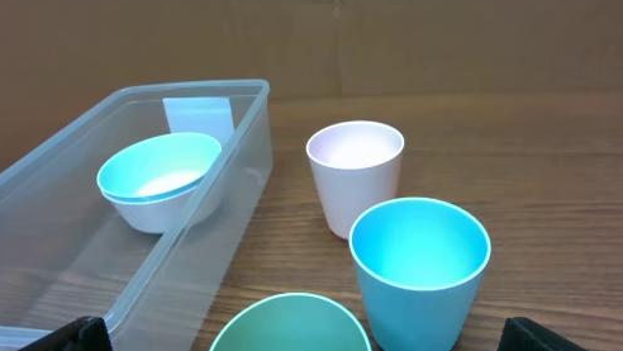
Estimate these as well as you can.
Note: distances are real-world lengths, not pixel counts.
**Question:** Please estimate how far the point at 304,204 lies from the point at 29,148.
**Answer:** 18.2 in

**Question:** How far away from the viewer does the point at 19,14 sit?
**Answer:** 25.4 in

**Question:** what's the real distance the point at 162,6 to the point at 404,297
**Answer:** 22.1 in

**Question:** Which is farther out, the point at 176,105 or the point at 162,6?
**Answer:** the point at 162,6

